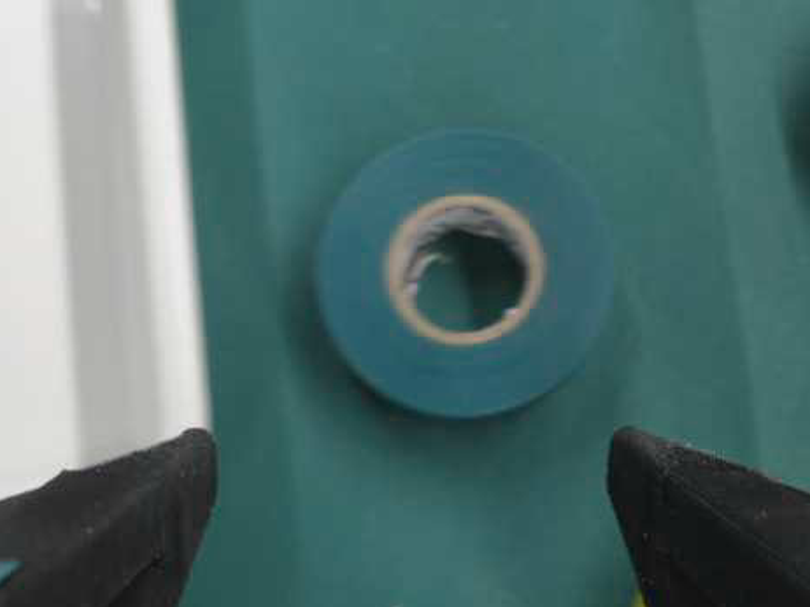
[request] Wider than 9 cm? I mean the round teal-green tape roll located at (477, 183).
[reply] Nope
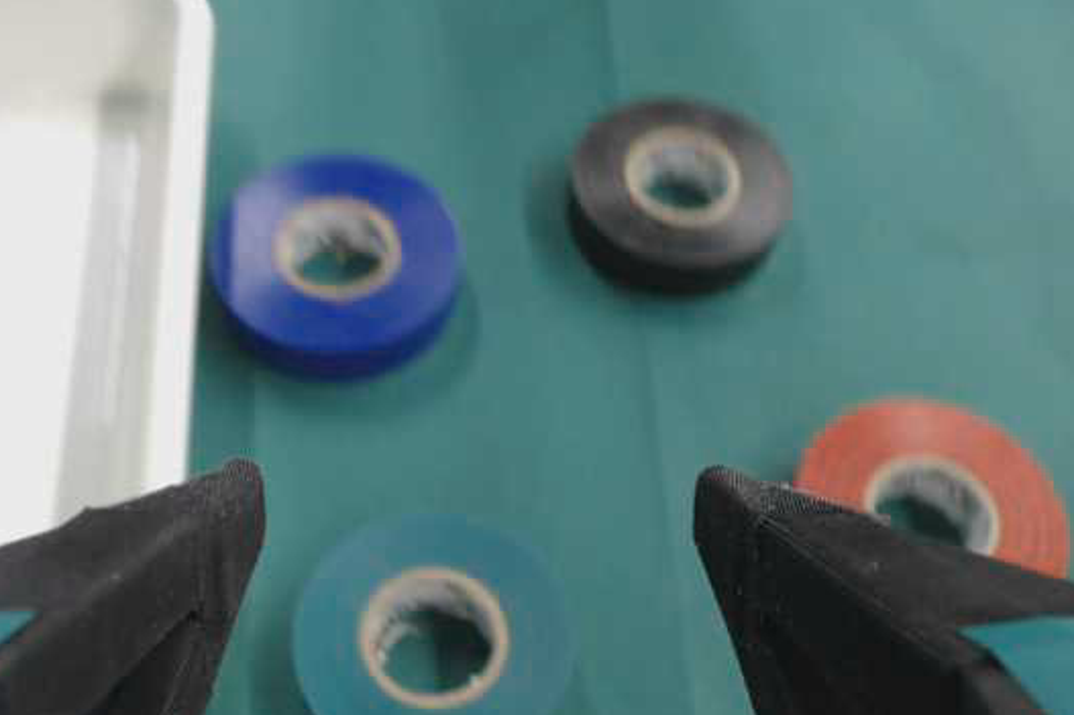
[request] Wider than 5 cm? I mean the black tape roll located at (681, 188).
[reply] Yep
